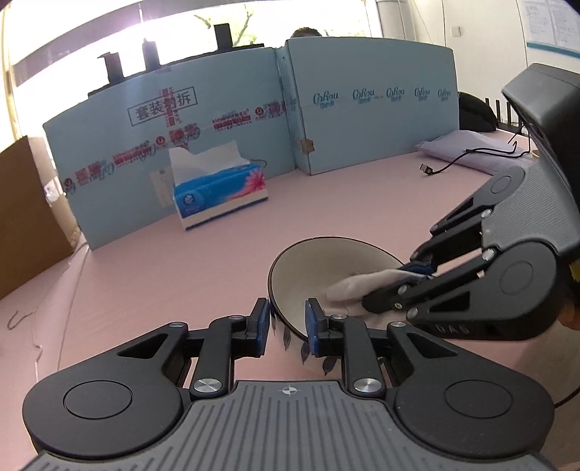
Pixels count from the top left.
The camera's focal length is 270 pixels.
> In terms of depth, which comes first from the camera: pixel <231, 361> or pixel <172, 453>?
Pixel <172, 453>.
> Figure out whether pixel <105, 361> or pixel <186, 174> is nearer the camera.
Pixel <105, 361>.
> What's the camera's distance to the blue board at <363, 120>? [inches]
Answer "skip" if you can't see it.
Roughly 20.3 inches.
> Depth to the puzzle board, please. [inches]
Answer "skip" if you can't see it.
skip
